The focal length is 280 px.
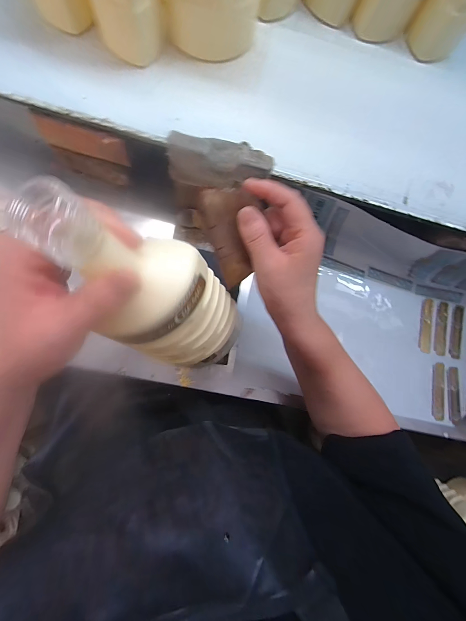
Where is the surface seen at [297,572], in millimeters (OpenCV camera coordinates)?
(42, 172, 182)

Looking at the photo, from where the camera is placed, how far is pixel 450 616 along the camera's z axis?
0.164m

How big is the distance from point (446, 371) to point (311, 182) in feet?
1.288

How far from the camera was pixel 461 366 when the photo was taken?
18.31 inches

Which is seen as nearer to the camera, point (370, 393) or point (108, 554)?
point (108, 554)

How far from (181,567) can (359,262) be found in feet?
1.531

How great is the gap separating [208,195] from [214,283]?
0.078 m

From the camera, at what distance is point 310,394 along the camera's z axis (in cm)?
34.1

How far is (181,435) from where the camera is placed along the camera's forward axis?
0.297 m

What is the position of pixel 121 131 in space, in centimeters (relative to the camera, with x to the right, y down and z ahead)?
(-13.1, -21.1, 32.6)

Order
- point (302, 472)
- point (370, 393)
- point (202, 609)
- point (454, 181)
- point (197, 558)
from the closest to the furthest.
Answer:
point (202, 609) < point (197, 558) < point (302, 472) < point (370, 393) < point (454, 181)

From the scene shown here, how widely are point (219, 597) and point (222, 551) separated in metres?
0.024

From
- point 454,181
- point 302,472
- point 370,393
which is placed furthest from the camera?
point 454,181

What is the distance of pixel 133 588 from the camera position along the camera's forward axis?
0.185m

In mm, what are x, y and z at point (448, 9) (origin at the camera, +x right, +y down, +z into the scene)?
(263, -367, 338)

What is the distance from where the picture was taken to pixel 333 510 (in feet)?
0.799

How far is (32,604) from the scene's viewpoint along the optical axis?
0.590 feet

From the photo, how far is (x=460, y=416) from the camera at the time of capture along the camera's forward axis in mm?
461

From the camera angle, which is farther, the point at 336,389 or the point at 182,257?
the point at 336,389

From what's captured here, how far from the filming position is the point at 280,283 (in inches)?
9.52

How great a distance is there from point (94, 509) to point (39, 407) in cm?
25.8

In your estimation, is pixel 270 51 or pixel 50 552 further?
pixel 270 51

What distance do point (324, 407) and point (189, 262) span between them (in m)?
0.250
